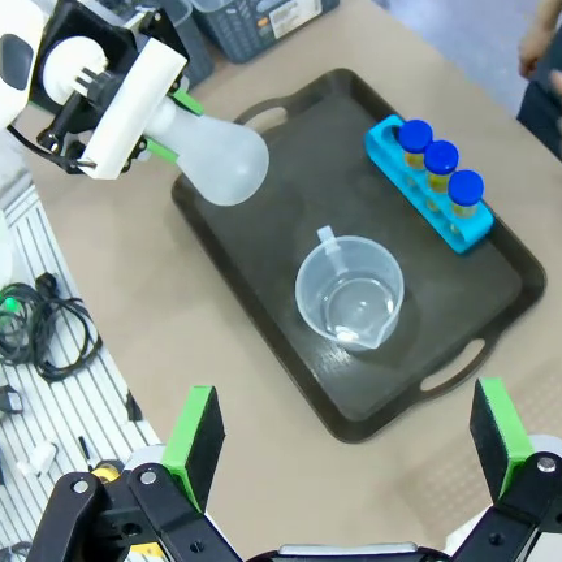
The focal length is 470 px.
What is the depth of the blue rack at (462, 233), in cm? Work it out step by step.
Actual size ~ 17.1 cm
Edges: (372, 128), (481, 238)
Size in the image = sqrt((481 - 372)**2 + (238 - 128)**2) = 155 px
Depth = focal length * actual size / size in the image = 470 * 17.1 / 155 = 51.9 cm
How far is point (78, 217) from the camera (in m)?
0.614
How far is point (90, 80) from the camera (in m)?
0.208
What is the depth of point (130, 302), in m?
0.563
